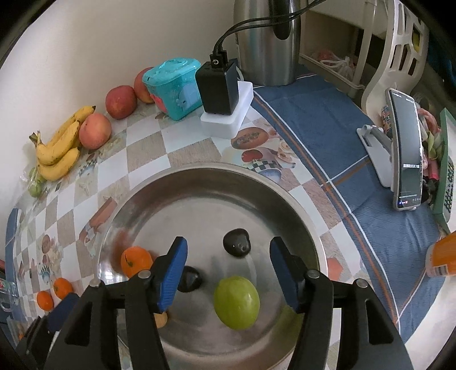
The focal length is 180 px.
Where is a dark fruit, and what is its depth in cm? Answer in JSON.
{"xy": [236, 242], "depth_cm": 15.3}
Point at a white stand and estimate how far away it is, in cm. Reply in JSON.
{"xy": [222, 126], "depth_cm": 21.3}
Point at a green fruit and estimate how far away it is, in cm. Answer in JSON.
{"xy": [236, 299], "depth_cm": 11.8}
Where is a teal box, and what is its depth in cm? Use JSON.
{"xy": [170, 82], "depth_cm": 19.4}
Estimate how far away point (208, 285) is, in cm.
15.7
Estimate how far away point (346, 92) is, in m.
0.275
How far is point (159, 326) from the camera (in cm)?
12.5
